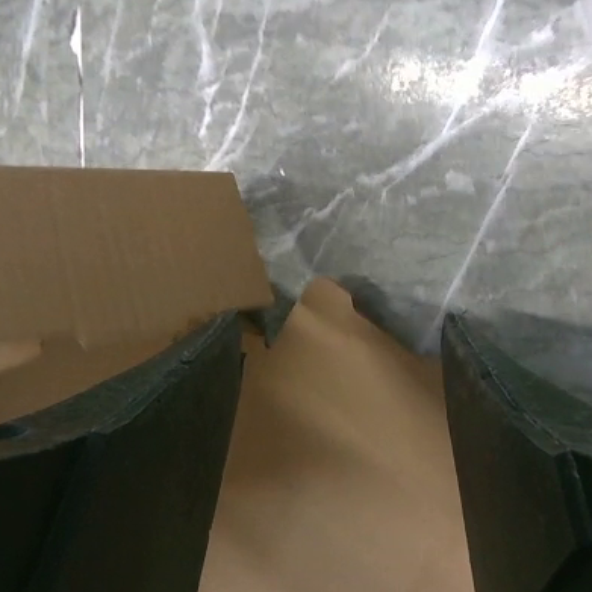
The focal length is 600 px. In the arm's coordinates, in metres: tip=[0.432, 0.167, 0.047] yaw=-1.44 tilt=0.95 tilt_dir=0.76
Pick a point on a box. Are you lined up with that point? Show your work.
Box: at (52, 279)
Going straight down, the gripper lands at: (411, 304)
Error right in the image ≈ -0.060 m
Error up in the image ≈ 0.011 m
Image right, in the arm's axes = (cos(yaw), sin(yaw)) = (cos(-1.44), sin(-1.44)) = (0.130, -0.991)
Image up, in the arm's axes = (-sin(yaw), cos(yaw)) = (0.991, 0.130)
Move = error right × image right + error up × image up = -0.060 × (0.130, -0.991) + 0.011 × (0.991, 0.130) = (0.003, 0.061) m
Goal = tip + move = (0.432, 0.167) + (0.003, 0.061) = (0.435, 0.228) m
Distance to move = √(0.003² + 0.061²) = 0.061 m
Lined up (within 0.02 m)? 0.061 ≥ 0.02, so no
